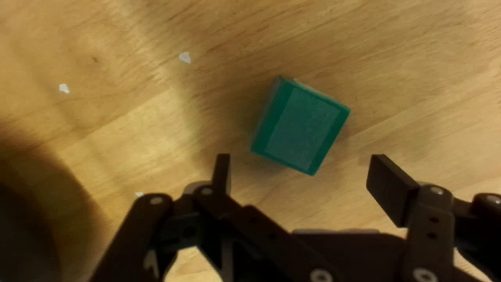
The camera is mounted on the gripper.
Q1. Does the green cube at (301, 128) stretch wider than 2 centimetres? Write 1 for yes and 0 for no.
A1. 1

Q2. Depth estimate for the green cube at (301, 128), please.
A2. Maybe 14.2 centimetres.

